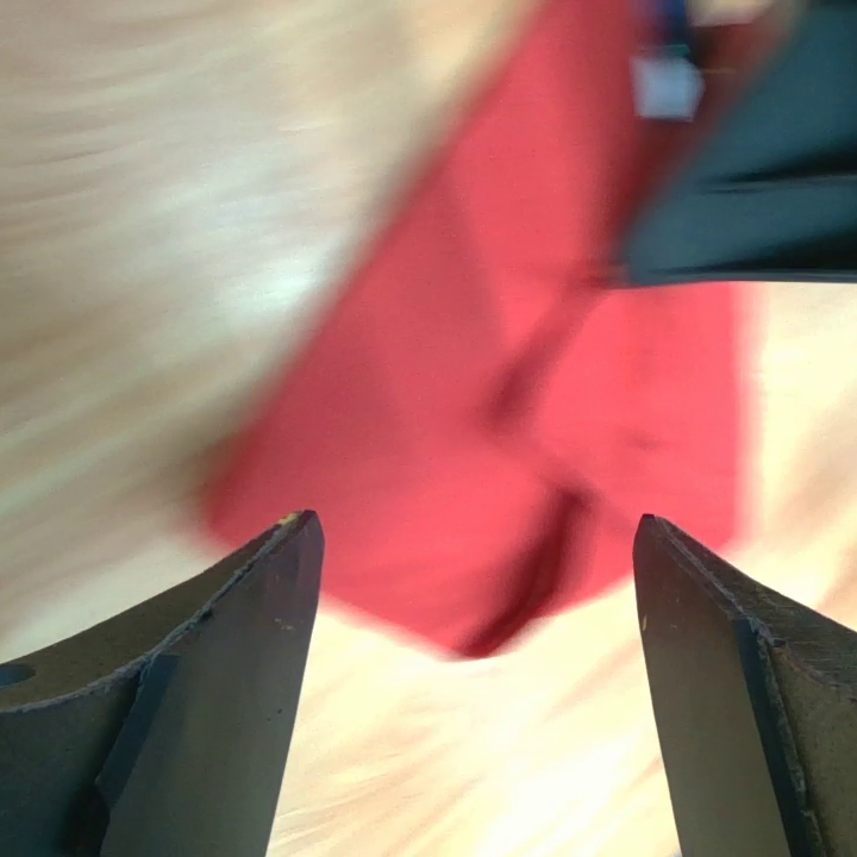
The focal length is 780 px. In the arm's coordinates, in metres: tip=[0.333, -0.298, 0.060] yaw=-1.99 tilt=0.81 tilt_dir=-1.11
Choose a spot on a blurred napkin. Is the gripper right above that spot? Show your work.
Blurred napkin: at (424, 430)
Going straight down, the gripper lands at: (369, 468)
Gap right in the picture ≈ 0.015 m
Gap up in the picture ≈ 0.008 m
Picture right, in the arm's axes = (cos(yaw), sin(yaw)) = (cos(-1.99), sin(-1.99)) = (-0.407, -0.913)
Picture up, in the arm's axes = (-sin(yaw), cos(yaw)) = (0.913, -0.407)
Move = gap right × picture right + gap up × picture up = 0.015 × (-0.407, -0.913) + 0.008 × (0.913, -0.407) = (0.001, -0.017) m
New position = tip + move = (0.333, -0.298) + (0.001, -0.017) = (0.334, -0.315) m
Length of the move = √(0.001² + (-0.017)²) = 0.017 m
Lined up (within 0.02 m)? 0.017 < 0.02, so yes
